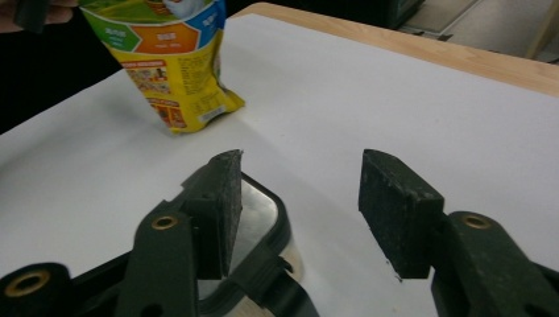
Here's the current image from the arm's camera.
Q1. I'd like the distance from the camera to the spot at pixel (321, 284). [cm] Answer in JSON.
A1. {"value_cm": 20.9}

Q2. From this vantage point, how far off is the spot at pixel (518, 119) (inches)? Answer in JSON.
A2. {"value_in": 10.5}

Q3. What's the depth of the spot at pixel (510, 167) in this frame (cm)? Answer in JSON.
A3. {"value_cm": 23.7}

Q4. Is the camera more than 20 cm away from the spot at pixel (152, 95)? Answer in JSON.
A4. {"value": true}

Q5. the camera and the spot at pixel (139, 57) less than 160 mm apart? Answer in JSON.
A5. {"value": false}

